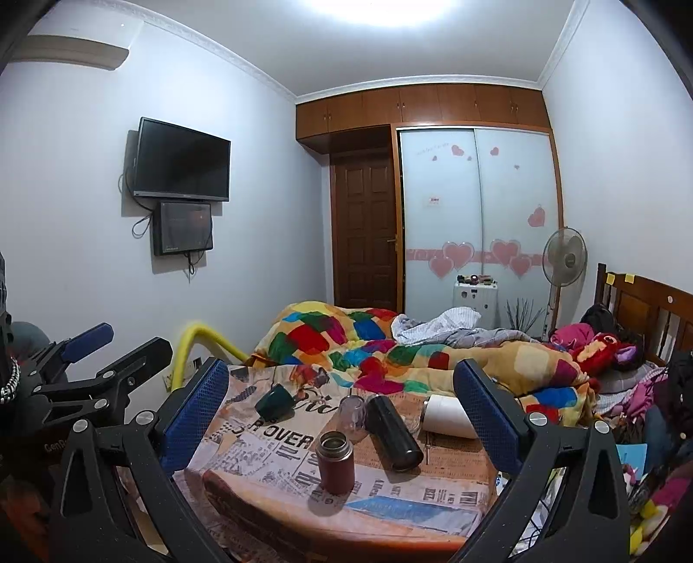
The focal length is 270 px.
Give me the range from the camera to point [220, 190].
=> roughly 153.9 cm
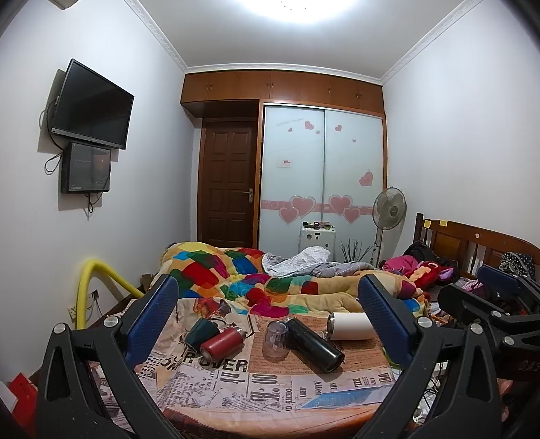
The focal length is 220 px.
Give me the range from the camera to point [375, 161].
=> roughly 231.4 cm
